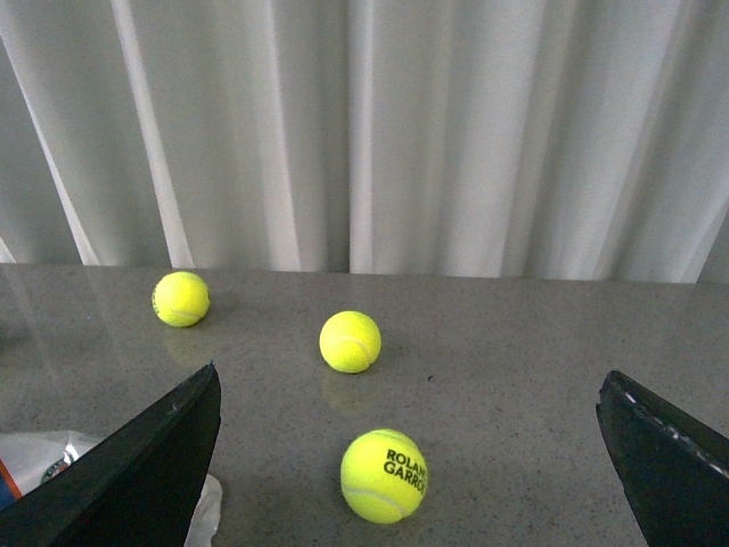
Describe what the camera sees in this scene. Three tennis balls rest on a dark grey surface, with a pale curtain hanging behind it. A partly visible white plastic-looking item with some blue and orange on it lies at the lower left. Two dark gripper fingers reach in from the left and right edges.
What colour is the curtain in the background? Light grey
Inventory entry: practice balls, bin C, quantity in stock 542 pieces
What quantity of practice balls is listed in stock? 542 pieces
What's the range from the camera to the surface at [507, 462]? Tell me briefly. Close to 407 millimetres.
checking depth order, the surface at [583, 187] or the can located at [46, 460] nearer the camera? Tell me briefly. The can located at [46, 460], I think.
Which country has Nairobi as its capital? Kenya
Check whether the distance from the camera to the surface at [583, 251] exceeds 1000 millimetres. No.
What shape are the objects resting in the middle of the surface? Round, like spheres
